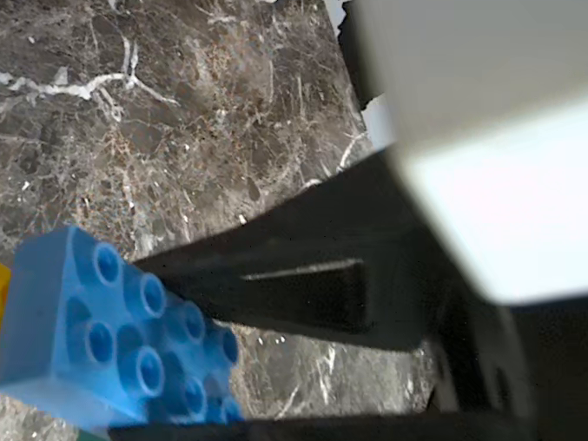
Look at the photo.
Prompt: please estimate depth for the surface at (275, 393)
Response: Depth: 16 in.

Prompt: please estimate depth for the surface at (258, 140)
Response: Depth: 18 in.

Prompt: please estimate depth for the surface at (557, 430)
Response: Depth: 4 in.

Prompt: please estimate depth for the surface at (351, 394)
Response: Depth: 20 in.

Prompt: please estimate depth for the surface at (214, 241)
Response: Depth: 6 in.

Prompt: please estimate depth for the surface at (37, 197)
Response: Depth: 10 in.

